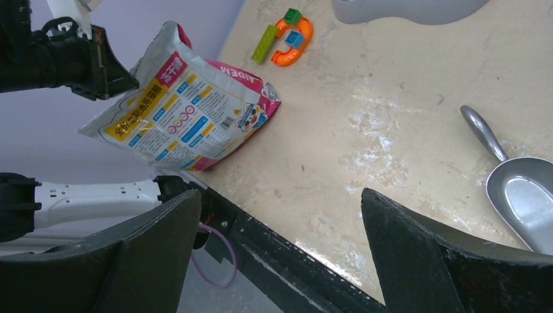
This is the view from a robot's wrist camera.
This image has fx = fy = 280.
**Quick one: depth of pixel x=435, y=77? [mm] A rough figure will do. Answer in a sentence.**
The camera is separated from pixel x=435, y=77 by 468 millimetres.

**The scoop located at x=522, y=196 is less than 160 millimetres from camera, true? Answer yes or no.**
No.

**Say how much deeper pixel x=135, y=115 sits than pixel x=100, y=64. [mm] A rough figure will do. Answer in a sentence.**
The depth gap between pixel x=100, y=64 and the farther pixel x=135, y=115 is 163 millimetres.

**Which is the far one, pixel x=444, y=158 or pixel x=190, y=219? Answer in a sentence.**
Of pixel x=444, y=158 and pixel x=190, y=219, the one with the larger depth is pixel x=444, y=158.

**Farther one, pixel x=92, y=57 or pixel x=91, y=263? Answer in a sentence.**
Of pixel x=92, y=57 and pixel x=91, y=263, the more remote from the camera is pixel x=92, y=57.

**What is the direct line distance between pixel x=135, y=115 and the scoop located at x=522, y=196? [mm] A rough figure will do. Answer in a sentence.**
In the real scene, pixel x=135, y=115 and the scoop located at x=522, y=196 are separated by 634 millimetres, point to point.

